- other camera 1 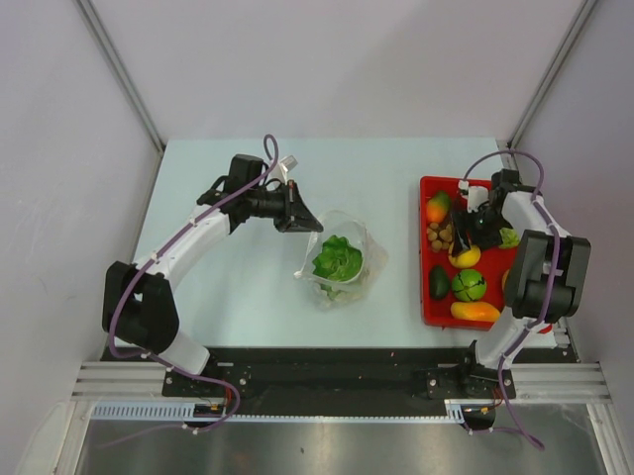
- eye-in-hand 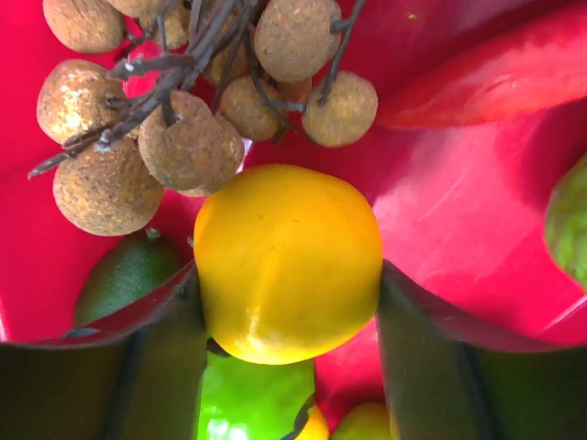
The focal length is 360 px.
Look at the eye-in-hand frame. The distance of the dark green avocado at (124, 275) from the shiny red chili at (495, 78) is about 0.176 meters.
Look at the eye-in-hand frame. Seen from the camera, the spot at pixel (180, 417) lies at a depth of 0.088 meters.
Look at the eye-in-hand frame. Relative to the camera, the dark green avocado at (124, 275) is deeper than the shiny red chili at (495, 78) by 0.068 meters.
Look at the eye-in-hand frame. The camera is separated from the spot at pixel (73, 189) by 0.089 meters.
